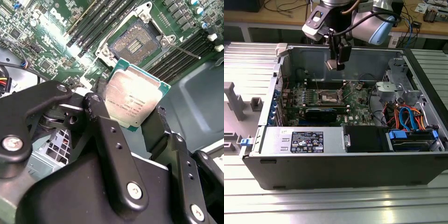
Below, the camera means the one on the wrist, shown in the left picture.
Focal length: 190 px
The photo places the cpu at (x=135, y=95) at a depth of 14.1 centimetres.
The photo places pixel (x=198, y=208) at a depth of 6.9 centimetres.
The photo places pixel (x=122, y=182) at a depth of 6.3 centimetres.
The photo places pixel (x=185, y=194) at a depth of 7.4 centimetres.
The photo places pixel (x=59, y=122) at a depth of 10.4 centimetres.
The photo places pixel (x=9, y=42) at a depth of 27.4 centimetres.
The camera depth at pixel (x=152, y=158) is 12.5 centimetres.
From where the picture was taken, pixel (x=22, y=25) is about 25.9 centimetres away.
